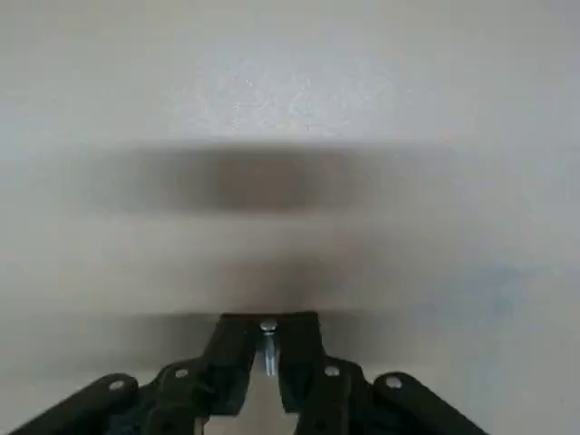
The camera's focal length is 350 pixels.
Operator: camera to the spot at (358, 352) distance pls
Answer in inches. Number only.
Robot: 6.7
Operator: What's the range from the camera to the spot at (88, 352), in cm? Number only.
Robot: 16.7
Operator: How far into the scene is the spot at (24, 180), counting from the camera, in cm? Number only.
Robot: 15.1
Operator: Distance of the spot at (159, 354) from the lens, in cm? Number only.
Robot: 16.8
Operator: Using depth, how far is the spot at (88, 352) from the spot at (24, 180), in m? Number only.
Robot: 0.085
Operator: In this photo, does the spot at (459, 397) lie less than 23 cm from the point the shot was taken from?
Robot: yes
